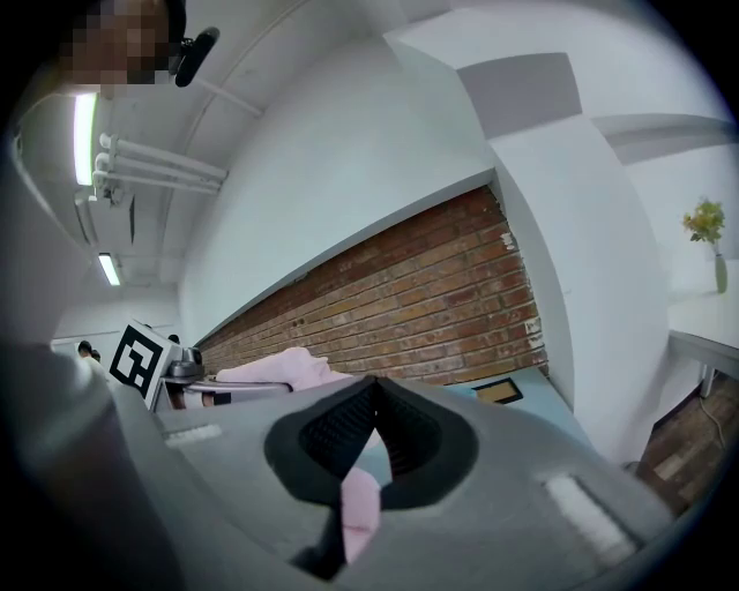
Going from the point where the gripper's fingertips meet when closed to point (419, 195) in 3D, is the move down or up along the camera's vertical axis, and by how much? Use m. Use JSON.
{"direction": "up", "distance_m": 0.355}

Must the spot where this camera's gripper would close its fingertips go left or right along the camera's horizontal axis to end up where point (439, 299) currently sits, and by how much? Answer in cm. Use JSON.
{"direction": "right", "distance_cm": 25.3}

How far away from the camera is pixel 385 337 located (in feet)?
2.386

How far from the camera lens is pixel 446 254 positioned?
60.5 cm

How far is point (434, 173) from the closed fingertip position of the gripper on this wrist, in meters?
0.600

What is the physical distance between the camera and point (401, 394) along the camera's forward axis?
8.7cm

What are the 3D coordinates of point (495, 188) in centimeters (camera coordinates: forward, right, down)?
(46.7, 41.4, -34.3)

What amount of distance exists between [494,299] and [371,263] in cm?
50.0

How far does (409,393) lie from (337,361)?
0.848 meters

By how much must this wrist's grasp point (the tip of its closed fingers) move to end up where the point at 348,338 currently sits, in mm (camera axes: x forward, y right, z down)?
(706, -112, 179)

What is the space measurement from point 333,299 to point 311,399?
30.94 inches

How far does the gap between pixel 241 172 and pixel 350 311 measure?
1.466 metres

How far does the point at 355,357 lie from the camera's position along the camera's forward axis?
80.0 cm

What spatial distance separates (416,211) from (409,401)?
24.42 inches

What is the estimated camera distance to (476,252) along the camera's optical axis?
21.95 inches

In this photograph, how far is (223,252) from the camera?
118.6cm

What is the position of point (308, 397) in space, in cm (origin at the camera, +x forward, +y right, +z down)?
(7.5, -3.2, 5.3)

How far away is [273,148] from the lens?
2.847ft

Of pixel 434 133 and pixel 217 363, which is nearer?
pixel 434 133

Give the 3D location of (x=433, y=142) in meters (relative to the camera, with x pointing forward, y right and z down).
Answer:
(0.470, 0.205, -0.503)

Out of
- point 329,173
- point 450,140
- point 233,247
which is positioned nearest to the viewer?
point 450,140

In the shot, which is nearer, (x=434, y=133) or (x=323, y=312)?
(x=434, y=133)

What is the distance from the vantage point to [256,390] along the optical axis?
139 mm

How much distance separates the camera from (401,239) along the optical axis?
26.67 inches

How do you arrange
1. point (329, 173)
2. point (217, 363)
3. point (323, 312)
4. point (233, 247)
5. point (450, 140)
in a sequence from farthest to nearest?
point (217, 363) > point (233, 247) > point (323, 312) > point (329, 173) > point (450, 140)

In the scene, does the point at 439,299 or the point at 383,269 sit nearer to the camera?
the point at 439,299

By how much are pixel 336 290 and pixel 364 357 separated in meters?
0.343
